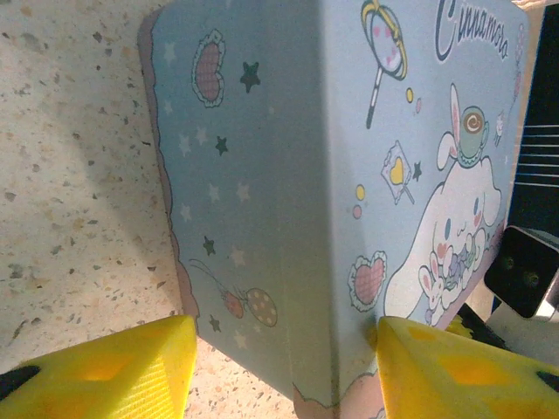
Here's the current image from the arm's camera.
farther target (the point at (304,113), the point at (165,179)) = point at (165,179)
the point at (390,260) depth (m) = 0.090
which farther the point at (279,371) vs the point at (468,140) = point at (468,140)
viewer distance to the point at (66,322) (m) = 0.103
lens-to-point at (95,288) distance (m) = 0.108
